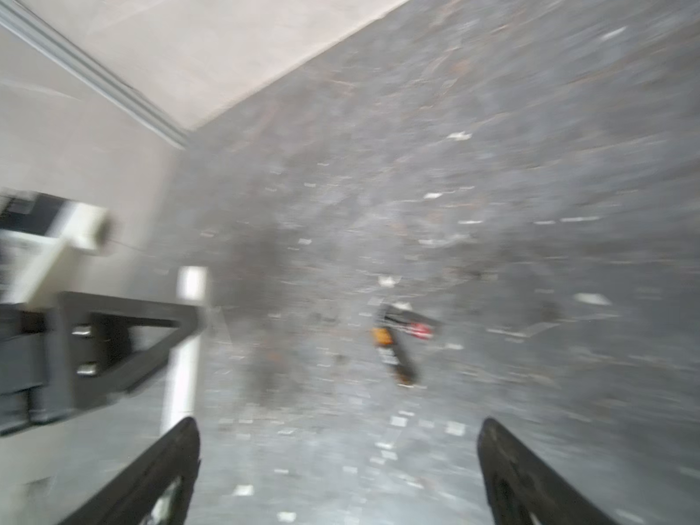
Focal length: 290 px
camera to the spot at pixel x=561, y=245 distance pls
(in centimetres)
Its depth is about 18.2 cm.
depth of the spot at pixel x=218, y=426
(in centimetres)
About 28.8 cm.
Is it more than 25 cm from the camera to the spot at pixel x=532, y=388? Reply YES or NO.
NO
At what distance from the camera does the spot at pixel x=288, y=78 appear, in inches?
Maybe 18.6 in.
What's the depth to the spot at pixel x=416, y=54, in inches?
I'd say 12.4 in.
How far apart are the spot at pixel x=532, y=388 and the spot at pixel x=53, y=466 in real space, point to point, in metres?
I get 0.726 m.
